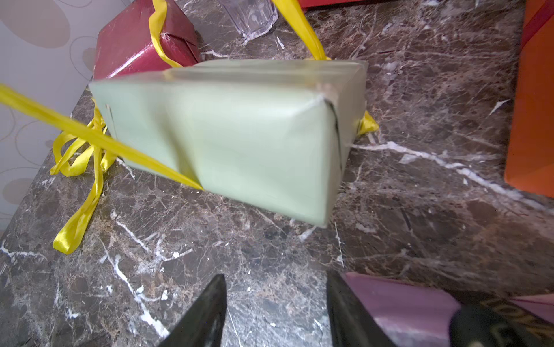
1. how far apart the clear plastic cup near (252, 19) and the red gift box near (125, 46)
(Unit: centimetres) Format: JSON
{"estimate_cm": 17.4}
